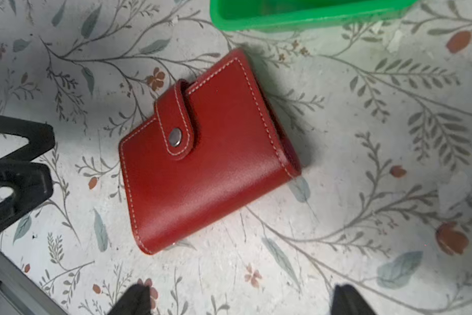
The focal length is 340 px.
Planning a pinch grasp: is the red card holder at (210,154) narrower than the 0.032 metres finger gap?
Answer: no
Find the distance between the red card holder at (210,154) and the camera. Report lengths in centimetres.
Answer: 18.6
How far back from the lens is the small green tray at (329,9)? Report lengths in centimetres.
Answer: 14.0
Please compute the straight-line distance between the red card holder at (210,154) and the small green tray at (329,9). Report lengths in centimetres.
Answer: 9.3
